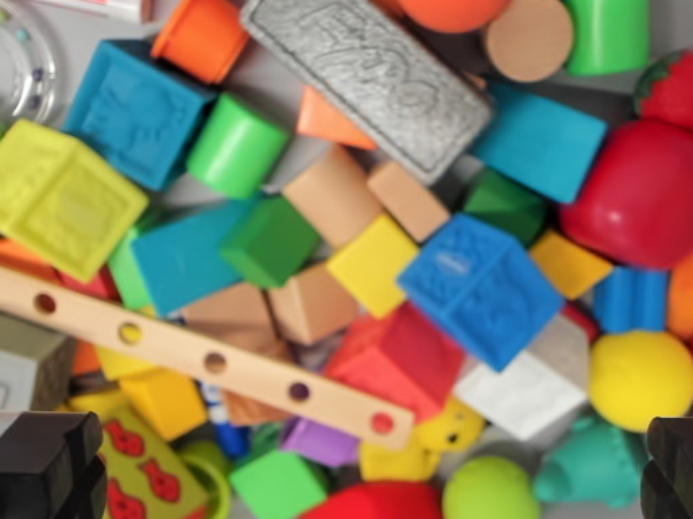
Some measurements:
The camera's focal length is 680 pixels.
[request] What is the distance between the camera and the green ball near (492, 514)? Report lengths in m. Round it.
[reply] 0.41
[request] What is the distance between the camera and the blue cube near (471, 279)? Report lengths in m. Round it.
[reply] 0.33
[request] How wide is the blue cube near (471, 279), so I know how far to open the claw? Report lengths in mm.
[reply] 74
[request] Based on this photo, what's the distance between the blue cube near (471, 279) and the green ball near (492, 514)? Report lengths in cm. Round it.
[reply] 17
